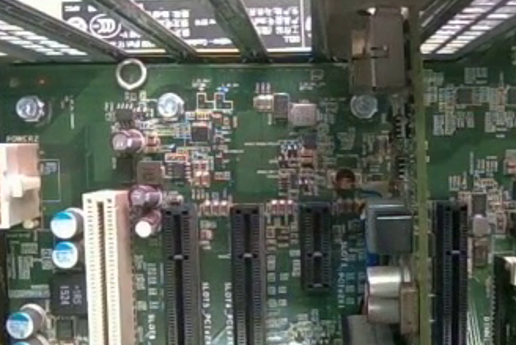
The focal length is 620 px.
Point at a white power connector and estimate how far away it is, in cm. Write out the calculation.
Location: (18, 163)
Opposite edges: (0, 144), (0, 229)
Size in the image = 229 - 144 = 85 px
True size ≈ 2.3 cm
Distance from the camera = focal length * true size / size in the image = 620 * 2.3 / 85 = 16.8 cm
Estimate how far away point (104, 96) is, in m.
0.186
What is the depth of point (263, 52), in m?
0.176
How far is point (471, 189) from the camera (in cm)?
19.3
